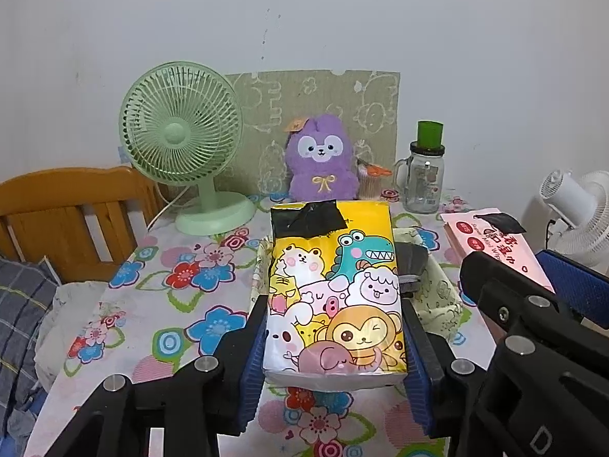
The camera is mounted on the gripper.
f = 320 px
Operator: Does nudging the green desk fan on its left side, as the camera sees it, move it closer or farther, relative to the yellow tissue pack?
Robot: Closer.
Operator: If the photo were rotated 90 degrees clockwise, which would be further right: the green desk fan or the yellow tissue pack?
Robot: The green desk fan.
Operator: For an observer way out past the green desk fan and the yellow tissue pack, facing the camera, which would be the background object, the green desk fan or the yellow tissue pack?
Robot: The yellow tissue pack.
Operator: From the camera's view, is the claim 'the yellow tissue pack is not left of the green desk fan' mistaken?
Robot: No.
Operator: If you set aside whichever of the yellow tissue pack and the green desk fan is farther from the camera, is the yellow tissue pack what remains?
Robot: Yes.
